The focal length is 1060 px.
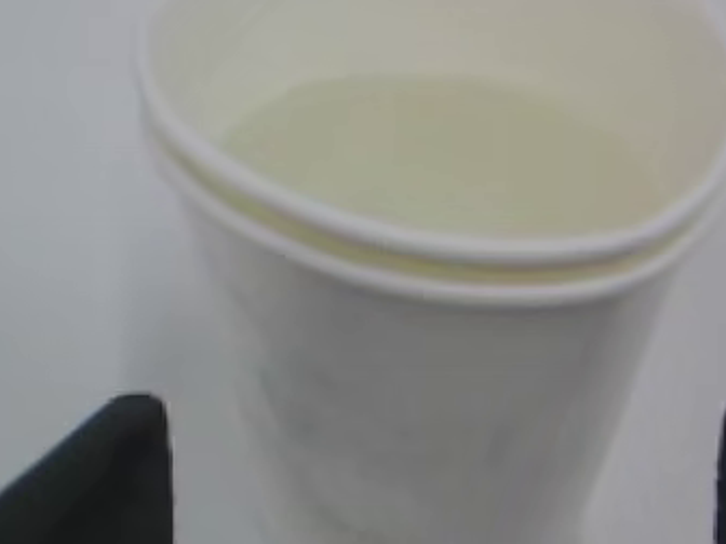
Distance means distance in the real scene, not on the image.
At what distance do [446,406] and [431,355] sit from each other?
0.012 meters

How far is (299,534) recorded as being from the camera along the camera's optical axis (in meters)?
0.171

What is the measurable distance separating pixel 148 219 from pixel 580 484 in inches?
4.28

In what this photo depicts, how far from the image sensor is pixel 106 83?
27.5 centimetres

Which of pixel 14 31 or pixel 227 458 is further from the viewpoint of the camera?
pixel 14 31

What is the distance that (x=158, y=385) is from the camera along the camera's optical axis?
197mm

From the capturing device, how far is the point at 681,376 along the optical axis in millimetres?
195

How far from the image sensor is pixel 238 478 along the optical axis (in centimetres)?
18.1

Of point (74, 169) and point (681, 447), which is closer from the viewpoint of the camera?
point (681, 447)

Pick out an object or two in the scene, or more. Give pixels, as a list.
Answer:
- cup (437, 273)

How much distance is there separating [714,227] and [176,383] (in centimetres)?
11.7

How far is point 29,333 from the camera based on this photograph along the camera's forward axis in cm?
20.8

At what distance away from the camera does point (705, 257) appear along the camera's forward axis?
0.720ft

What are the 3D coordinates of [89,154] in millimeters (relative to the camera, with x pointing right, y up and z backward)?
(-64, 28, -251)

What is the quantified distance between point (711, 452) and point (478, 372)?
0.069 meters

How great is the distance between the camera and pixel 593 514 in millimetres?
174

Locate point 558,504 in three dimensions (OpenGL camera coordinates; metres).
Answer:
(0.032, -0.038, -0.175)
